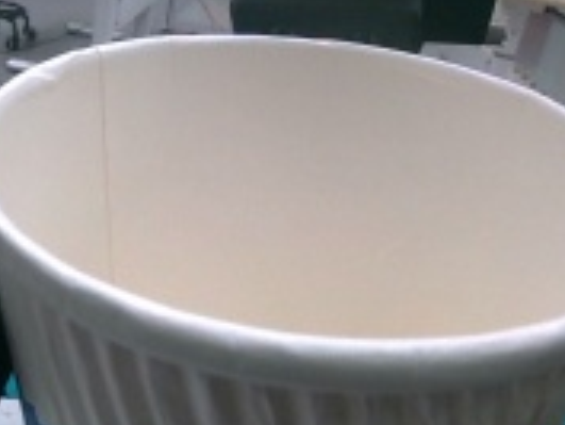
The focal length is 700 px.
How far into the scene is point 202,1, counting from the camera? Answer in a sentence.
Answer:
It's roughly 361.9 cm from the lens.
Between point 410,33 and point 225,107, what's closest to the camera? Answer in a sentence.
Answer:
Point 225,107 is nearer the lens.
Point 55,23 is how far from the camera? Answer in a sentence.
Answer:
Its depth is about 328.7 cm.
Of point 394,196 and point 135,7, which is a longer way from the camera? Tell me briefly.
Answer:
Farther: point 135,7
